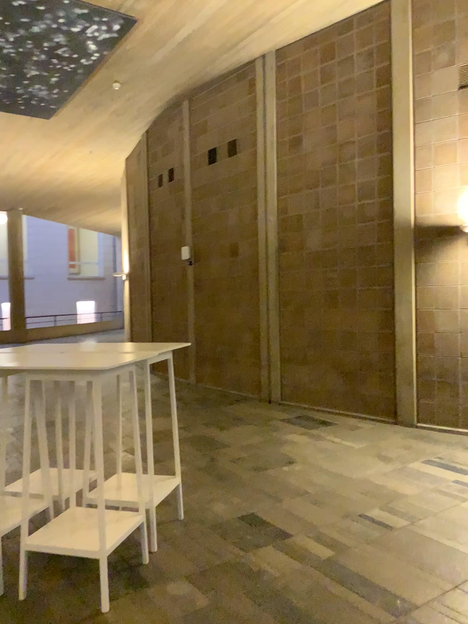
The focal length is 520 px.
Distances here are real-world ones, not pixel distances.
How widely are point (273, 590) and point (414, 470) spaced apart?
6.87 ft

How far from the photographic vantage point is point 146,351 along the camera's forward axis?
120 inches

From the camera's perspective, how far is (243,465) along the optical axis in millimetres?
4457

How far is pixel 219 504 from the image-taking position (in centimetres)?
367

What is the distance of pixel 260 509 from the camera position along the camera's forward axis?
3.57 meters

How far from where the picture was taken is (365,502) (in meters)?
3.67

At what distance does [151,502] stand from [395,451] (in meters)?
2.55

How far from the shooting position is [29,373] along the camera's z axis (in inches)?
109

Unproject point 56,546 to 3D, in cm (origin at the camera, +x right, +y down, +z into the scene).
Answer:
(-86, 117, 253)

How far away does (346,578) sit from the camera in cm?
271

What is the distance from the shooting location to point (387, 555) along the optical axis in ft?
9.58

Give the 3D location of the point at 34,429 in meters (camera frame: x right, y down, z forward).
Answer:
(-1.26, 0.79, 3.29)

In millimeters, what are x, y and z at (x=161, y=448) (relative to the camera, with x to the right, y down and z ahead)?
(-657, 1307, 4723)

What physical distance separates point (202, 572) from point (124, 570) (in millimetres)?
431

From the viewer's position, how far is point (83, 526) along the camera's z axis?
2713 millimetres
